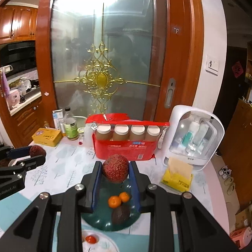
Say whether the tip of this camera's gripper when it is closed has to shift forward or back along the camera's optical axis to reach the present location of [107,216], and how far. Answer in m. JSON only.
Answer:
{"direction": "forward", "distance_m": 0.195}

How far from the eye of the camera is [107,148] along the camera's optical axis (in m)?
0.493

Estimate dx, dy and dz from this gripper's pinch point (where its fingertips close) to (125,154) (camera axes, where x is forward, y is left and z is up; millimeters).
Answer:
(398, -7, -84)

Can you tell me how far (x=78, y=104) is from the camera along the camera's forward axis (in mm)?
657

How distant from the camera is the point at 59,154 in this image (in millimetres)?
542

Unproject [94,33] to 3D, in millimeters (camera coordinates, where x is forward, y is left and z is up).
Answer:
(437, 141, 464)

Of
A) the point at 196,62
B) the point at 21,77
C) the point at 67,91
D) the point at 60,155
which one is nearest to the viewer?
the point at 196,62

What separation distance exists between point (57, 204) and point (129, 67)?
589 mm

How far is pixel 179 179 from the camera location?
0.414m

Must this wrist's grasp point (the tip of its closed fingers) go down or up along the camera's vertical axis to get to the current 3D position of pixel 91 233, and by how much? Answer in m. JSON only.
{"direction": "down", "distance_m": 0.314}

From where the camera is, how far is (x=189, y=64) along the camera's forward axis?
0.447 metres

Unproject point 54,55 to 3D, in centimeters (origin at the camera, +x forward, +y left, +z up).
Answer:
(48.7, 38.2, 40.7)

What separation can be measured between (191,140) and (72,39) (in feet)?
2.569

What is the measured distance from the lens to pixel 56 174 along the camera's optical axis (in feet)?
1.432

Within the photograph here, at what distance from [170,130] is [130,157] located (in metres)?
0.223

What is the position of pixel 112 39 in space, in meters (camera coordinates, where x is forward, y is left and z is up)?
(0.458, 0.052, 0.419)

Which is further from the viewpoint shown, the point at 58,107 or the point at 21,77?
the point at 21,77

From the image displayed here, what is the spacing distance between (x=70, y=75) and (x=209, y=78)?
735 millimetres

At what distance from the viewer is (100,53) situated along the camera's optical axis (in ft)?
1.630

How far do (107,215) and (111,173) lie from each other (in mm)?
339

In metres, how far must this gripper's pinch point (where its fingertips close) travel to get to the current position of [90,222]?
0.330

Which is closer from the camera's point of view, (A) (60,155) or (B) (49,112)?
(A) (60,155)

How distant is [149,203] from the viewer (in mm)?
63

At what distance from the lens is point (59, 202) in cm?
5.7

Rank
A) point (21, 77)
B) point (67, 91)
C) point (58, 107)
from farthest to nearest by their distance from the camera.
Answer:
point (21, 77) → point (58, 107) → point (67, 91)

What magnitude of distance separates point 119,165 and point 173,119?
1.328ft

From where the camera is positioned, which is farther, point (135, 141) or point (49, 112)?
point (49, 112)
